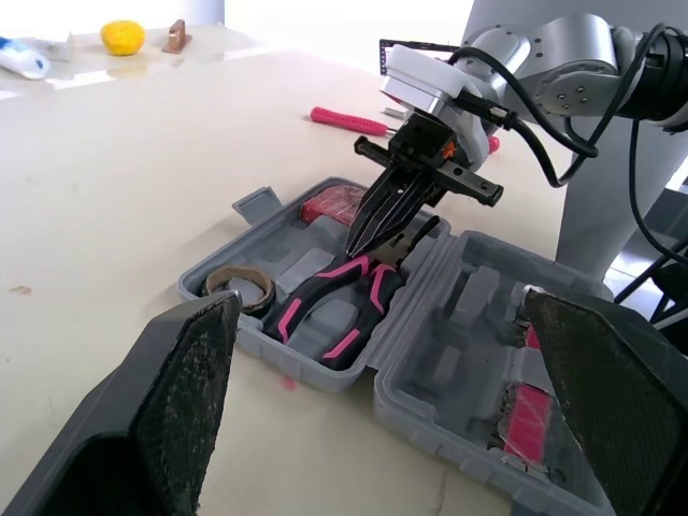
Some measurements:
pixel [185, 489] z distance from camera: 67 mm
sensor-to-pixel [342, 374] distance: 211 mm
pixel [535, 324] range from camera: 101 mm
pixel [339, 486] camera range: 182 mm
